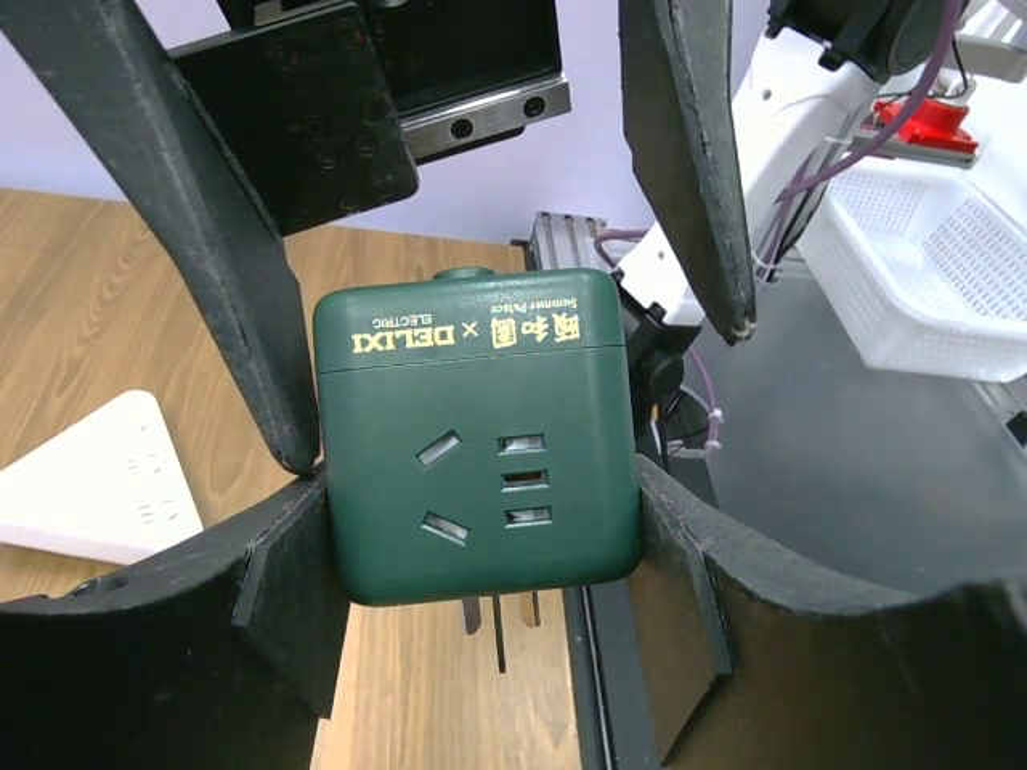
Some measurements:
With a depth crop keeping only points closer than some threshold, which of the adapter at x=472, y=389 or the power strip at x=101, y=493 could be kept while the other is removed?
the adapter

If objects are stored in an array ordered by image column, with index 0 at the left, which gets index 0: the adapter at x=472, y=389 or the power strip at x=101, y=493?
the power strip

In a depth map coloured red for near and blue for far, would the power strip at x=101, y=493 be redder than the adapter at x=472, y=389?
no

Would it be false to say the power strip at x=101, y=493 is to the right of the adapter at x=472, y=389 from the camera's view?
yes

